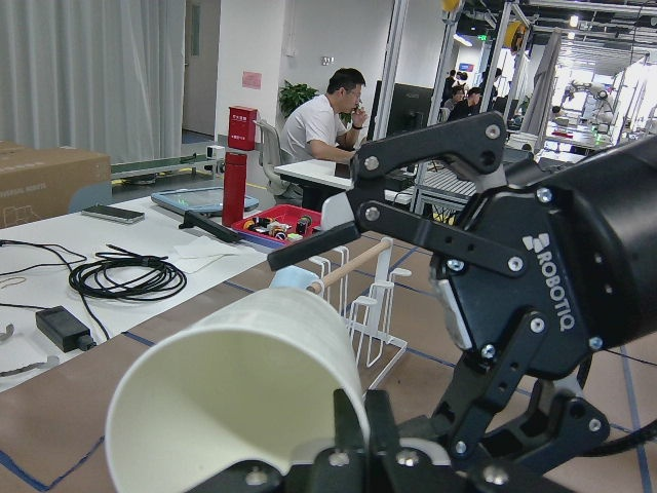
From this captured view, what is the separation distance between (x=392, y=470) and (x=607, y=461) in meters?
0.637

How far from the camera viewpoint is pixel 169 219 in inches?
55.99

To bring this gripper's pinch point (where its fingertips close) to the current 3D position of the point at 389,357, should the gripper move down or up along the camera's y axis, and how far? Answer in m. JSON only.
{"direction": "down", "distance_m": 0.116}

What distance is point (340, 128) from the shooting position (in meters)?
2.938

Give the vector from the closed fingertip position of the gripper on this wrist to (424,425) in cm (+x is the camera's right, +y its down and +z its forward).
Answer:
(2.8, 1.9, 4.6)

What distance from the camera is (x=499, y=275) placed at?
0.189 meters

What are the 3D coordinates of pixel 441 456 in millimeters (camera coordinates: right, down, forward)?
(29, 54, 124)

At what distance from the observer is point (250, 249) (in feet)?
4.240

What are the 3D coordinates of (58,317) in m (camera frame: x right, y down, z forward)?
(-0.468, 0.119, 0.814)

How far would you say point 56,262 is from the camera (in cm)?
107.0

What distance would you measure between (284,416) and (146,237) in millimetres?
1179

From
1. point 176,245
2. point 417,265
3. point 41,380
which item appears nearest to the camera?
point 41,380

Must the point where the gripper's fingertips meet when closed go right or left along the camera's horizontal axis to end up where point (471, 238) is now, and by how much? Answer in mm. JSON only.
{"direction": "right", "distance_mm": 41}

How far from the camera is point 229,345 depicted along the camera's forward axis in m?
0.204

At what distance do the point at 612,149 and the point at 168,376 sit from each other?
0.194 metres

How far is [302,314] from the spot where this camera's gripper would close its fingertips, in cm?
4.3

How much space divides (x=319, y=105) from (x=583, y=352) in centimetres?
268.8

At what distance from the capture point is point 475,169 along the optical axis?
189mm

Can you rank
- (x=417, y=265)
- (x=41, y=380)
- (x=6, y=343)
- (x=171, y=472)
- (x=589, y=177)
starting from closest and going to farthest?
1. (x=171, y=472)
2. (x=589, y=177)
3. (x=41, y=380)
4. (x=6, y=343)
5. (x=417, y=265)

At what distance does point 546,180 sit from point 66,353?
800 mm

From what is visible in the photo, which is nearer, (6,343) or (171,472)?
(171,472)

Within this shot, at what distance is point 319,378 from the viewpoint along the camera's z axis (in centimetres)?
20.2

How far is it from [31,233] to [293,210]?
740 millimetres

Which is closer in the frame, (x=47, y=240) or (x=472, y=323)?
(x=472, y=323)

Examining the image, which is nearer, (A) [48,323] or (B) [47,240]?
(A) [48,323]

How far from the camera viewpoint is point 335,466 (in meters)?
0.110

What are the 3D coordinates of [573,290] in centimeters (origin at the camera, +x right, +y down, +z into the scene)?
(9.7, 1.7, 19.1)
